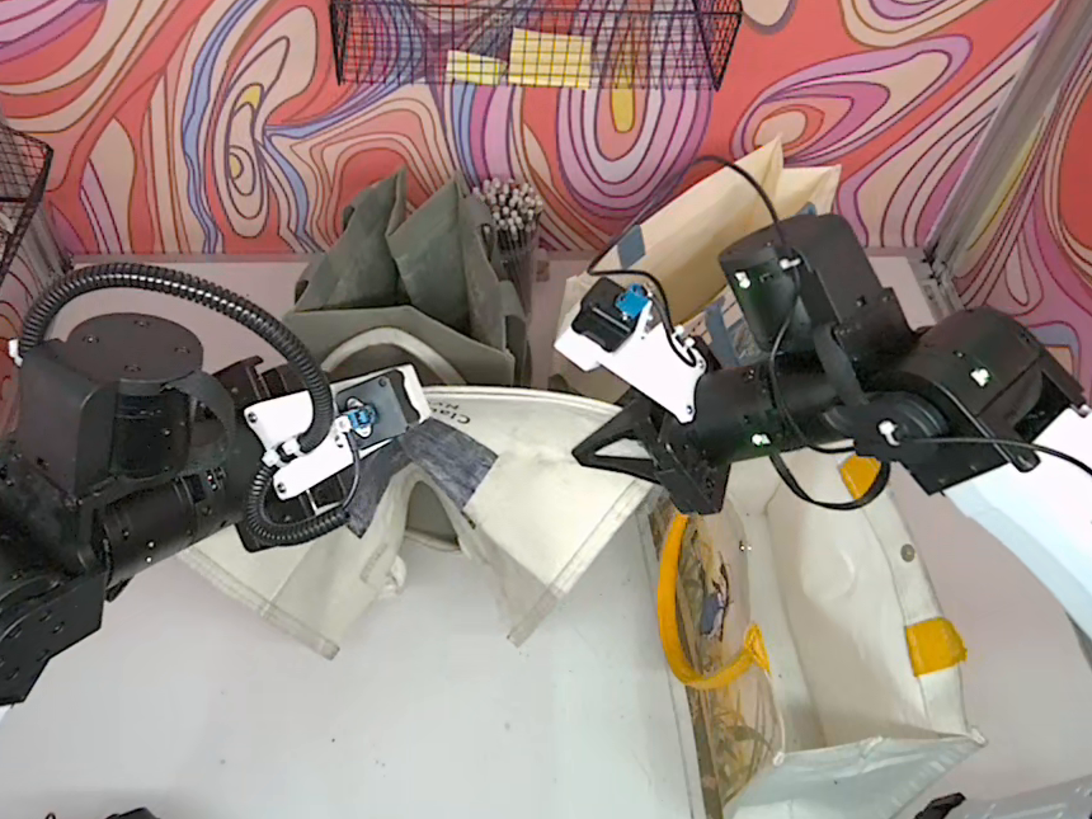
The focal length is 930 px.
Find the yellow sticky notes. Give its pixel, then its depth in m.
(541, 57), 0.937 m
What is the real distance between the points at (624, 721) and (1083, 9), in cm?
86.3
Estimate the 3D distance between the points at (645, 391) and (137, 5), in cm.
75.1
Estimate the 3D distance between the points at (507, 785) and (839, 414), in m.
0.538
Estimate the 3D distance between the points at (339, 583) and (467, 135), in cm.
58.5
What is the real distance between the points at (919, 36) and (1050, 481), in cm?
77.4
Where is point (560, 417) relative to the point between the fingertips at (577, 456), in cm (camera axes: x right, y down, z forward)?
-1.3, -2.8, -1.5
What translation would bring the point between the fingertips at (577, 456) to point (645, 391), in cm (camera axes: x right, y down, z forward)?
2.9, -4.9, -8.9
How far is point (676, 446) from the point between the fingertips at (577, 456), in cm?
10.8
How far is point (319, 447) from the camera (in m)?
0.451
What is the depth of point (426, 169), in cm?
117.5
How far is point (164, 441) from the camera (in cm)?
40.6
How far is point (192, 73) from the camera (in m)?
1.064
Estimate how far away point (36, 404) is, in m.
0.384
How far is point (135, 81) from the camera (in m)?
1.071
